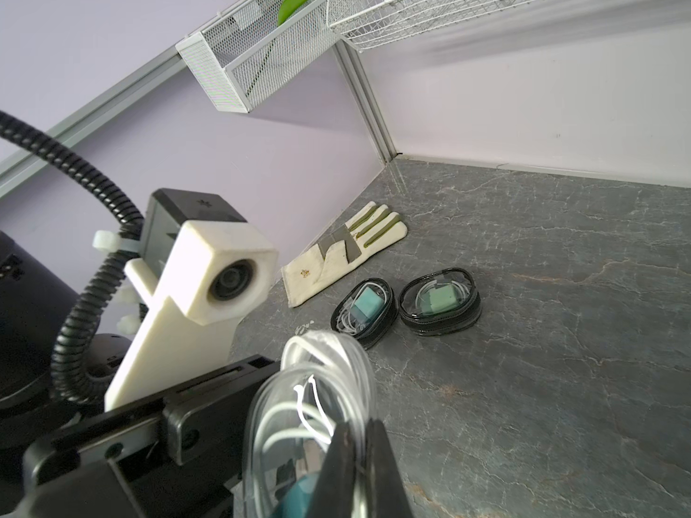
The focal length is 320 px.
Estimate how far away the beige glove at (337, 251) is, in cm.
61.1
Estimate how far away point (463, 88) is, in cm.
55.5
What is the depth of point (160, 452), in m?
0.116
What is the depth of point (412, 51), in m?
0.581
